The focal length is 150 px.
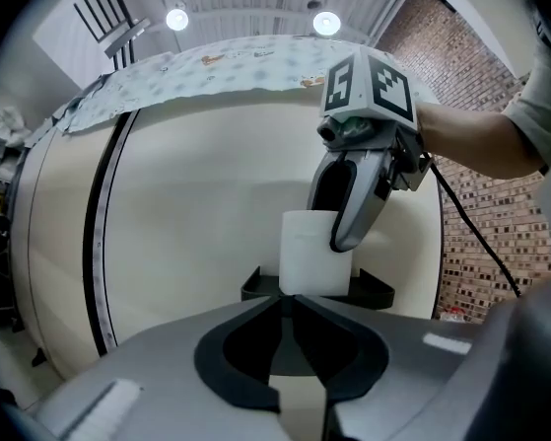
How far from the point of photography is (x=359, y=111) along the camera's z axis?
10.9 cm

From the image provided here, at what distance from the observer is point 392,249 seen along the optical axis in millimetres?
229

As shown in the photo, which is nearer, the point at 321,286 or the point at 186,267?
the point at 321,286

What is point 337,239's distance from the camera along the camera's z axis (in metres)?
0.14

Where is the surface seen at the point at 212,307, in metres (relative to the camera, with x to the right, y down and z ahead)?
(-0.121, 0.162, 0.246)

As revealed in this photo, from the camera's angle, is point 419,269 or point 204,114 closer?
point 419,269

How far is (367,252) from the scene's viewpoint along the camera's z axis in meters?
0.23

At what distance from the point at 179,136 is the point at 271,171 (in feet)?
0.83

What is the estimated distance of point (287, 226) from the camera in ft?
0.56

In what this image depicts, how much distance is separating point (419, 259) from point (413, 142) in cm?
25.3

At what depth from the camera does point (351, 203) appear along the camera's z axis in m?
0.13

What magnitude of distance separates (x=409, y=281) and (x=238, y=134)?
0.47m

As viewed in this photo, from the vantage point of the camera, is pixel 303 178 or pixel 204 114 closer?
pixel 303 178

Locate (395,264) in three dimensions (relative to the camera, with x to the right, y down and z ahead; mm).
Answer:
(227, 83, 225)

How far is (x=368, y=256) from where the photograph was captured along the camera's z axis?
0.763 ft

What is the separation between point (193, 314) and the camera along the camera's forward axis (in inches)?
9.76

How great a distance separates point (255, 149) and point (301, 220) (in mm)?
197
